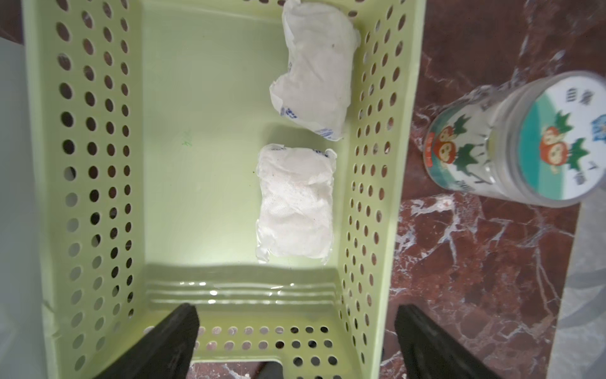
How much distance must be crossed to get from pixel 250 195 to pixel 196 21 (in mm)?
147

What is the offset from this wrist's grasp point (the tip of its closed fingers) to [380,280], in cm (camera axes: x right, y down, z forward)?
(5.8, 0.7, 5.4)

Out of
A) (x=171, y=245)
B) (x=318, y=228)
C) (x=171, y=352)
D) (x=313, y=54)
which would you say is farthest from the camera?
(x=171, y=245)

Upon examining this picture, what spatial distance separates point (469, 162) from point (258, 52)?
0.198 meters

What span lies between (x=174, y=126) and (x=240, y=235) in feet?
0.368

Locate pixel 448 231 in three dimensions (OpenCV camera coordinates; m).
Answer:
(0.171, 0.042, 0.239)

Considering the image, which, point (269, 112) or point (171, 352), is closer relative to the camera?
point (171, 352)

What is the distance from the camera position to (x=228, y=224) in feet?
0.687

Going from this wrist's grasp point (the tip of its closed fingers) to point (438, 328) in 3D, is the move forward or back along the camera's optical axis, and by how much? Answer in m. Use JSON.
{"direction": "back", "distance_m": 0.019}

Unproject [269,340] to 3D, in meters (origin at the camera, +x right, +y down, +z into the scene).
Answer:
(-0.025, 0.129, 0.197)

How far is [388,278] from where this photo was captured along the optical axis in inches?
5.76

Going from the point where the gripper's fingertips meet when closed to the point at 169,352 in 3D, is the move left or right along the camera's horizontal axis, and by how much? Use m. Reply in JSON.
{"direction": "left", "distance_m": 0.046}

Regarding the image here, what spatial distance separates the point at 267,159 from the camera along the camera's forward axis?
6.96 inches

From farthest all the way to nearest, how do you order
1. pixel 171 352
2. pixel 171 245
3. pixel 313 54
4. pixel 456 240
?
pixel 456 240 > pixel 171 245 > pixel 313 54 > pixel 171 352

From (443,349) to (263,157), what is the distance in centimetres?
15.1

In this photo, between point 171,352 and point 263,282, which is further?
point 263,282

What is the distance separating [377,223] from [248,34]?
184mm

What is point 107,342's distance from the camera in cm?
16.8

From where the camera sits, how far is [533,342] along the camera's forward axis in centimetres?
26.9

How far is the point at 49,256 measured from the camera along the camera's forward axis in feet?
0.404

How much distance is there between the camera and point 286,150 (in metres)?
0.179

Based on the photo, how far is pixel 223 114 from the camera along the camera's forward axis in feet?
0.640

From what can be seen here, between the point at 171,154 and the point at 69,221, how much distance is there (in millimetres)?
84

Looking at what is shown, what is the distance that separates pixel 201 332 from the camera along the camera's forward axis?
7.99 inches

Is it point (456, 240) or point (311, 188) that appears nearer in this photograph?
point (311, 188)

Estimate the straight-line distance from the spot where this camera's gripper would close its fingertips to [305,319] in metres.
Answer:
0.142

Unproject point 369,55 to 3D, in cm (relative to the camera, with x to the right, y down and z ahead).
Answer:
(6.2, -10.6, 17.9)
